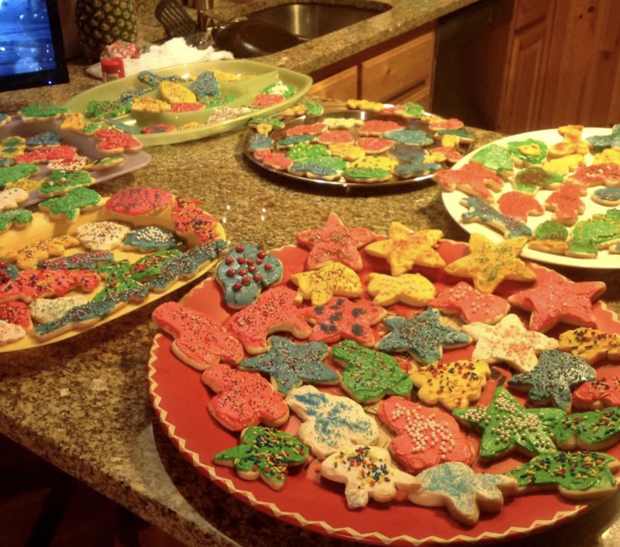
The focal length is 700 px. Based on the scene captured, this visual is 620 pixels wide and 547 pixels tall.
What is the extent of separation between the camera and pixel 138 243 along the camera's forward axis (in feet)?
3.47

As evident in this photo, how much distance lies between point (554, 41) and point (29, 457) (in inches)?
116

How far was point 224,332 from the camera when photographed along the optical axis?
0.84 m

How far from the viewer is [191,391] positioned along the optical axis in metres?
0.75

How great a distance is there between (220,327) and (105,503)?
3.16 feet

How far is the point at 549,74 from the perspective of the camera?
11.1 ft

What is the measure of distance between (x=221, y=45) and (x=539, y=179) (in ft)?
4.13

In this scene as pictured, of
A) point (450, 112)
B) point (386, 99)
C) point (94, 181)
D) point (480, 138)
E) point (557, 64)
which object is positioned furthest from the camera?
point (557, 64)

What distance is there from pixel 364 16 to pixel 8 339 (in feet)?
7.05

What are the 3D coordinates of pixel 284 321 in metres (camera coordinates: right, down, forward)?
(-0.03, 0.06, 0.85)

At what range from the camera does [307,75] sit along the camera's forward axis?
1.86m

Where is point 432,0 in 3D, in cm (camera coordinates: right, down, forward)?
(43, -97, 248)

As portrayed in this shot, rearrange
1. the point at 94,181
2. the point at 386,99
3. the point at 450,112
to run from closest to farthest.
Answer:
the point at 94,181 < the point at 386,99 < the point at 450,112

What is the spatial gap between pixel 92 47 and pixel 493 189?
1.25 meters

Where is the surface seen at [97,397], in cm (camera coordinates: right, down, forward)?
(-25, 14, 81)

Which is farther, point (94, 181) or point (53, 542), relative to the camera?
point (53, 542)

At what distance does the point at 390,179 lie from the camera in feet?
4.07

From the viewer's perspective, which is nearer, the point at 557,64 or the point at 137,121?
the point at 137,121

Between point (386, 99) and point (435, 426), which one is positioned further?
point (386, 99)

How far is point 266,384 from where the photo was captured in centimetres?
76

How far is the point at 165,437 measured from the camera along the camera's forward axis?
76 centimetres

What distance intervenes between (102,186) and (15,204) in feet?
0.67

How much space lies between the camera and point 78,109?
1590mm
